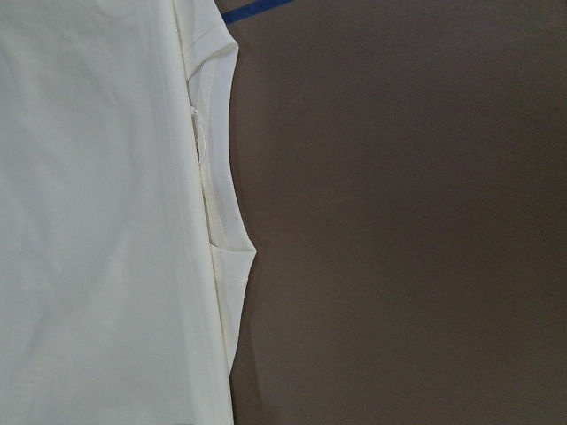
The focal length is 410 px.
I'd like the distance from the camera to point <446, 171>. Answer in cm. 27.0 centimeters from the camera.
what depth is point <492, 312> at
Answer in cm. Looks like 26.0 centimeters.
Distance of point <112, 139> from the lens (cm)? Somewhere near 36.5 centimeters.
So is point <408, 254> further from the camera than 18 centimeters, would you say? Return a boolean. true
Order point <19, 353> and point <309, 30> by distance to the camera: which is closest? The nearer one is point <309, 30>.
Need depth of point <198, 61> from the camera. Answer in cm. Its depth is about 33.2 centimeters.
